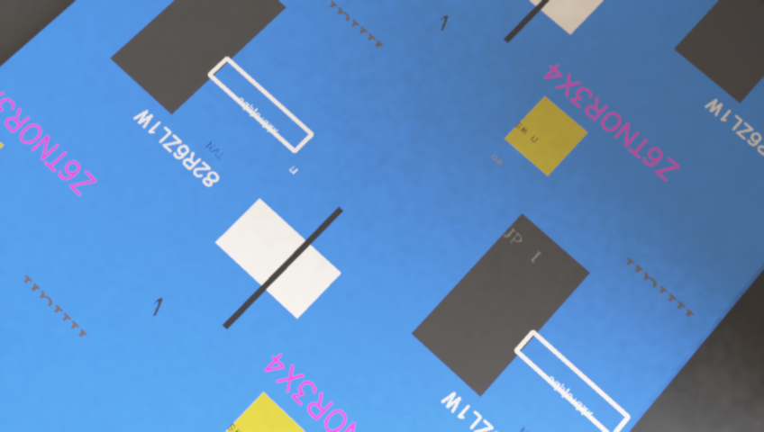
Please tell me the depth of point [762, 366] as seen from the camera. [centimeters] 24.4 cm
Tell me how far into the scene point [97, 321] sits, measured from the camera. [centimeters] 22.4 cm
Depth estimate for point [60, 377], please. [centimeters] 22.1 cm
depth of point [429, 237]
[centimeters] 23.3 cm
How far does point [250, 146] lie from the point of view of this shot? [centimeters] 23.7 cm
